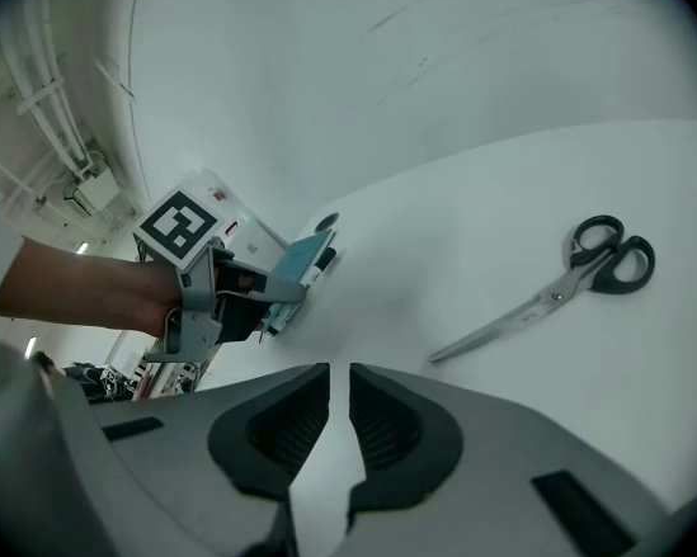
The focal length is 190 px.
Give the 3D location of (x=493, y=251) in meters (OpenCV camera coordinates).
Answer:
(0.125, -0.021, 0.143)

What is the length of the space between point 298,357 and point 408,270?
151 mm

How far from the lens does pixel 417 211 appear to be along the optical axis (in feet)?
0.80

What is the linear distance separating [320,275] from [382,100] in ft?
1.60

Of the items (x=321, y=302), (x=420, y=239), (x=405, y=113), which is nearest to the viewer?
(x=420, y=239)

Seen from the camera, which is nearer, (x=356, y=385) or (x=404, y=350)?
(x=356, y=385)

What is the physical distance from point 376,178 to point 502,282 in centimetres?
57.6

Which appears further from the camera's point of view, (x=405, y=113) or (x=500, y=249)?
(x=405, y=113)

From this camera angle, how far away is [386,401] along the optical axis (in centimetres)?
7.7

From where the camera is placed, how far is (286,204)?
90.5 centimetres

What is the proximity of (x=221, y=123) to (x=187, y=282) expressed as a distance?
0.93 metres

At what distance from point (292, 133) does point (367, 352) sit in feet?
2.40

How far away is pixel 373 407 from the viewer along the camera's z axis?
0.283 feet

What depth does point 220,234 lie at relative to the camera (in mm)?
1032

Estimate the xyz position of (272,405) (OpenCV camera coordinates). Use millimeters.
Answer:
(-25, 44, 57)

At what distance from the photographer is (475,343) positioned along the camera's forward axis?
0.374 ft

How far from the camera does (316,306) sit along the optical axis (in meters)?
0.24

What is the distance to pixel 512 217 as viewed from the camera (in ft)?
0.48

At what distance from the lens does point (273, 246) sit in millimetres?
1229

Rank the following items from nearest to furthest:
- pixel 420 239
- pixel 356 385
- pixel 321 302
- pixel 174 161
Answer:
pixel 356 385, pixel 420 239, pixel 321 302, pixel 174 161

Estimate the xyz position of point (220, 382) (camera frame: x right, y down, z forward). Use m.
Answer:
(-0.210, 0.177, 0.261)

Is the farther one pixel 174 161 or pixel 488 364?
pixel 174 161

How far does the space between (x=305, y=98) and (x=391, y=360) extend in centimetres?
69.9
